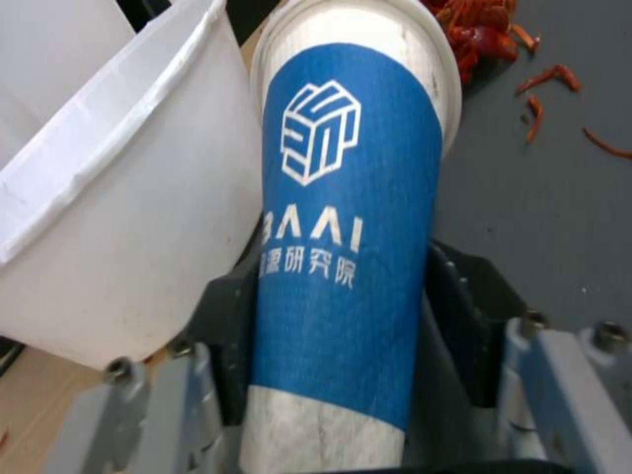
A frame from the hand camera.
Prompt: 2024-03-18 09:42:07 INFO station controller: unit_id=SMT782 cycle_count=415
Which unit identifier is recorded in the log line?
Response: SMT782

Prompt: What distance is there between the spot at (286, 112) and the spot at (119, 218)?
Response: About 8.2 cm.

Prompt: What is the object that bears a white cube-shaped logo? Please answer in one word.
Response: Cup

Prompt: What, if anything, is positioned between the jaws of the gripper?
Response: A blue and white paper cup

Prompt: How far away does the spot at (119, 218) sit from the point where this was shot?
Response: Approximately 13.6 cm.

Prompt: Estimate how far from the lens the blue cup at (349, 231) is.
Response: I'd estimate 9.6 cm.

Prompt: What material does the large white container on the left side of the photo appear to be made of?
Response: It appears to be made of plastic.

Prompt: What depth does the camera see the spot at (521, 106) at?
Response: Somewhere near 16.8 cm.

